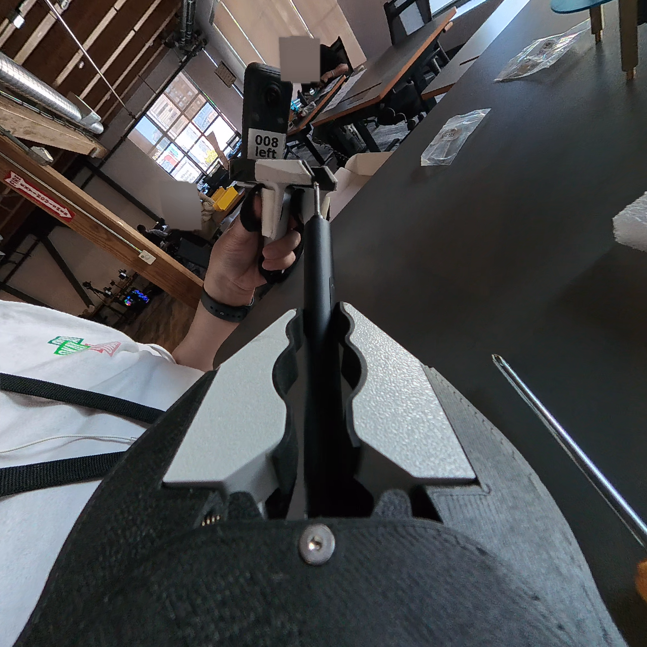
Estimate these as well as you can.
Q1. What's the distance from my viewpoint to pixel (x=636, y=14)? Give it in millimetres. Just the number.
A1. 165

Q2. Is pixel (x=10, y=21) nearer to the camera than pixel (x=513, y=214), or the other way round?
A2. pixel (x=513, y=214)

Q3. Which is nearer to us in this shot, pixel (x=388, y=88) or pixel (x=449, y=495)?
A3. pixel (x=449, y=495)

Q4. How far into the scene is pixel (x=157, y=461), counting from the camera? Give it in millimetres. Just the number.
A4. 66

Q5. depth of pixel (x=16, y=454)
Give it in millimetres. Just the number.
A5. 172

